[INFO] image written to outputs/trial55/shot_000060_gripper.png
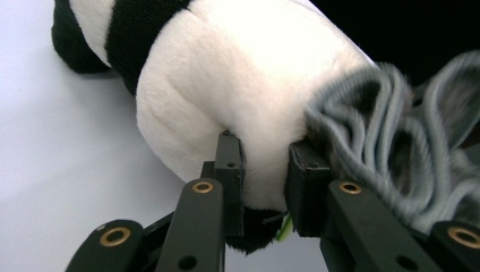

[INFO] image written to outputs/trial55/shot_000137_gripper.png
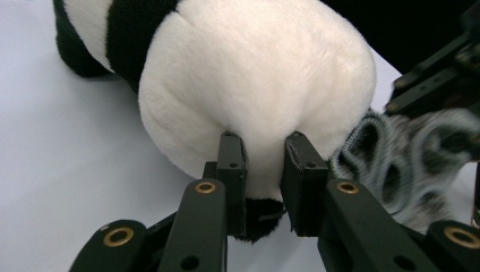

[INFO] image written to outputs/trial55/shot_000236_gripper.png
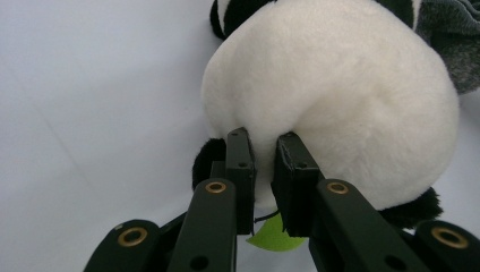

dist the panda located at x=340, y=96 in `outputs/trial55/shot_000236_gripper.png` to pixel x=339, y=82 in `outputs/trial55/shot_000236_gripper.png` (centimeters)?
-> 0.5 centimeters
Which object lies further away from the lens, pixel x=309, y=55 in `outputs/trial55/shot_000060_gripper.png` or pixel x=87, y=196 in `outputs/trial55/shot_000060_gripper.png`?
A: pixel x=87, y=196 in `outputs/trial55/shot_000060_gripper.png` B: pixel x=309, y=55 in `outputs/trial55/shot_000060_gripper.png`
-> A: pixel x=87, y=196 in `outputs/trial55/shot_000060_gripper.png`
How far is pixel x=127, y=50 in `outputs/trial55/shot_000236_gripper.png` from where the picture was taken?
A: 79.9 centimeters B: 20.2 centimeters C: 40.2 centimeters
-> B: 20.2 centimeters
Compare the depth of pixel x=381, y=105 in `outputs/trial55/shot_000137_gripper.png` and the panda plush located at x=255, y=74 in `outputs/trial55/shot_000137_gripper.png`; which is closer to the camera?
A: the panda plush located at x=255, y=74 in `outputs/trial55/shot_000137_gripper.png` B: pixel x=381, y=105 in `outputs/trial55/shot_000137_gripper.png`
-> A: the panda plush located at x=255, y=74 in `outputs/trial55/shot_000137_gripper.png`
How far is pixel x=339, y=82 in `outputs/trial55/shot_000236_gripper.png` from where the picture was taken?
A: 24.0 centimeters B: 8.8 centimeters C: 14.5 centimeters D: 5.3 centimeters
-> B: 8.8 centimeters
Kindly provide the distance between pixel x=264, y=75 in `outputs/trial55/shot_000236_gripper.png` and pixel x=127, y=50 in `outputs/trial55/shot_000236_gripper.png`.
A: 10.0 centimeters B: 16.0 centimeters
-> B: 16.0 centimeters
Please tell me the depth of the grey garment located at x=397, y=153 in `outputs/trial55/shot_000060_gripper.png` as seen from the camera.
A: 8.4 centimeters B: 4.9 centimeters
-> A: 8.4 centimeters
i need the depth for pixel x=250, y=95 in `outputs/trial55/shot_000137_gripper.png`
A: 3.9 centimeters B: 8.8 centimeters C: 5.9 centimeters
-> B: 8.8 centimeters
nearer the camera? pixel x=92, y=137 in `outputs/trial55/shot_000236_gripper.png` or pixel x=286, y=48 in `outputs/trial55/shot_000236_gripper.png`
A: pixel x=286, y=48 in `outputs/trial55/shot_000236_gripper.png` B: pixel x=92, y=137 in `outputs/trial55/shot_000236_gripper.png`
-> A: pixel x=286, y=48 in `outputs/trial55/shot_000236_gripper.png`
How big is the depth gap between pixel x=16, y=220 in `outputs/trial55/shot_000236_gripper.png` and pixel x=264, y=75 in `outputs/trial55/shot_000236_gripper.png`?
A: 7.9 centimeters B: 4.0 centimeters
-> B: 4.0 centimeters
